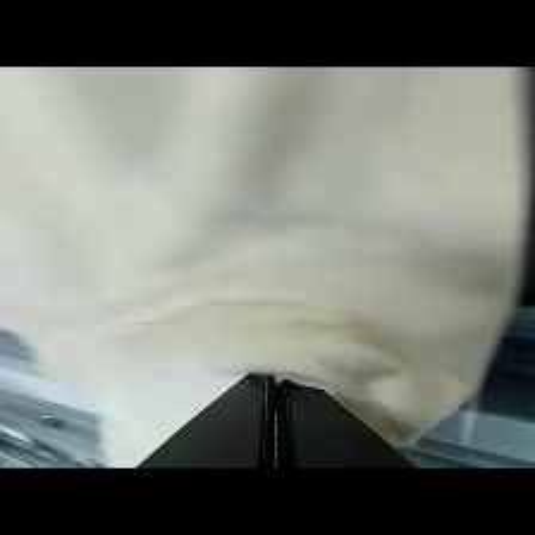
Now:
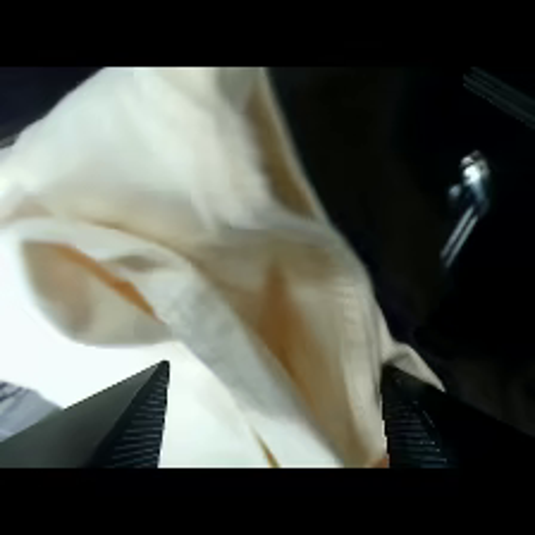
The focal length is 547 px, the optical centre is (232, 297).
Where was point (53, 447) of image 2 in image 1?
on the gripper
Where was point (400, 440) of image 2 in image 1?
on the gripper
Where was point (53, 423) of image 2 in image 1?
on the gripper
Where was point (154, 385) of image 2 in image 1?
on the gripper
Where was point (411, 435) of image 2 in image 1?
on the gripper
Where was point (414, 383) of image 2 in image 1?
on the gripper
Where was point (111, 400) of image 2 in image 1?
on the gripper
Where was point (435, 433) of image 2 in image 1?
on the gripper
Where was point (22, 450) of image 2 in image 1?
on the gripper
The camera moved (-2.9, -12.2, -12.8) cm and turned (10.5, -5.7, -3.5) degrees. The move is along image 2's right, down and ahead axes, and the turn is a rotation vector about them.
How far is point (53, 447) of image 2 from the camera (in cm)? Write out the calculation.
Match in image 1: it moves with the camera, so can't triangulate
Depth ≈ 10.5 cm
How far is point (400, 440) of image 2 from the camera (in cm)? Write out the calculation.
Match in image 1: it moves with the camera, so can't triangulate
Depth ≈ 14.8 cm
